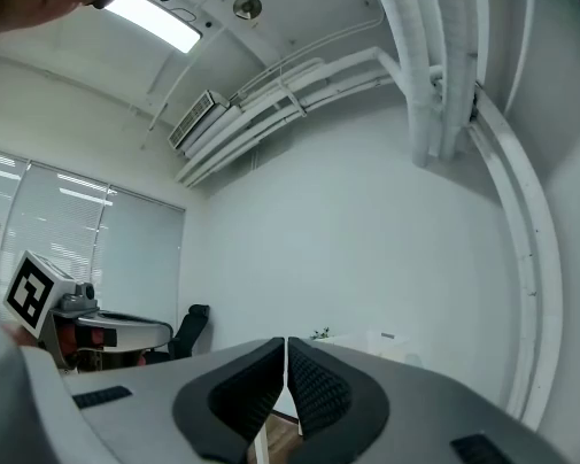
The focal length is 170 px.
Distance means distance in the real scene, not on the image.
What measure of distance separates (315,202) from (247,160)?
4.473 ft

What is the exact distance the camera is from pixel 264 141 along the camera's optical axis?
218.2cm

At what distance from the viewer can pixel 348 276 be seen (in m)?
1.148

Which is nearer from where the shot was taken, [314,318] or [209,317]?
[314,318]

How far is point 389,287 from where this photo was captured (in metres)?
0.973

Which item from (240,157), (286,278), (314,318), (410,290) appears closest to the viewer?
(410,290)

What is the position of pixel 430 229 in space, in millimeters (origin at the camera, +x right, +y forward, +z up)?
(886, 930, 36)

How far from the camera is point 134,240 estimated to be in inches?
67.47

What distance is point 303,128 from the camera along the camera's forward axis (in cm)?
183.5

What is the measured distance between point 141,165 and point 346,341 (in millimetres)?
3001

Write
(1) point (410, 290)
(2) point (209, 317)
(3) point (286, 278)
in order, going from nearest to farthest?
(1) point (410, 290), (3) point (286, 278), (2) point (209, 317)

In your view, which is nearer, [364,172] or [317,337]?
[317,337]

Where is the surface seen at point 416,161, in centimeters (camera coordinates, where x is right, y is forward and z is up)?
(89.1, 104.6, 51.8)

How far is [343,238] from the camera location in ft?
4.091

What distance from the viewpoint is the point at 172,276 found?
6.605ft

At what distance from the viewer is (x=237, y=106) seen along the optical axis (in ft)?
5.041

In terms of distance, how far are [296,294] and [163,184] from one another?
7.878 ft

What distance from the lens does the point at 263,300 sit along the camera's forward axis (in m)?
1.499

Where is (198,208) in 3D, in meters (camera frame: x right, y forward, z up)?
(-1.468, 2.579, 0.399)

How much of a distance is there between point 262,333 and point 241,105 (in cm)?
231.1

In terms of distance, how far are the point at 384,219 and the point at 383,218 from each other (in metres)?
0.012

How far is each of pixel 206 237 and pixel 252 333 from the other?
1.565 metres

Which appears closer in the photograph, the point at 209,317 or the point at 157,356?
the point at 157,356
